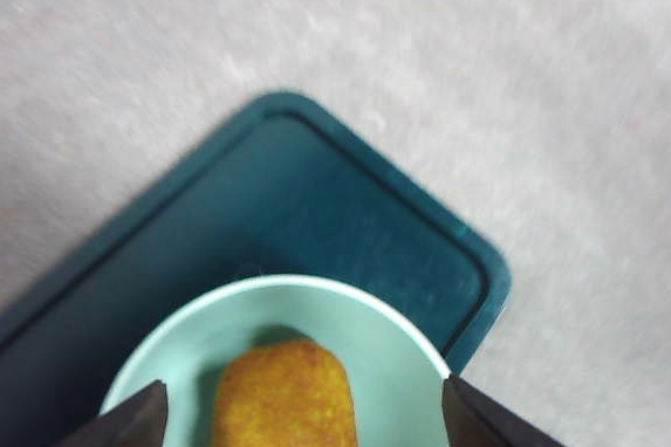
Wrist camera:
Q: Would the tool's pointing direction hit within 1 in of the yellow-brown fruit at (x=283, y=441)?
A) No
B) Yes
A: A) No
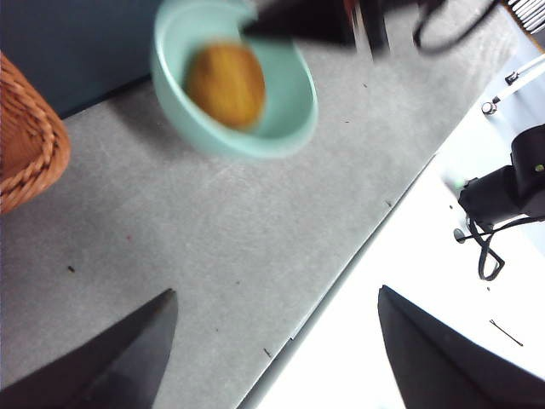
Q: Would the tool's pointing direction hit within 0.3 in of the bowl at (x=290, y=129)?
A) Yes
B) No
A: B) No
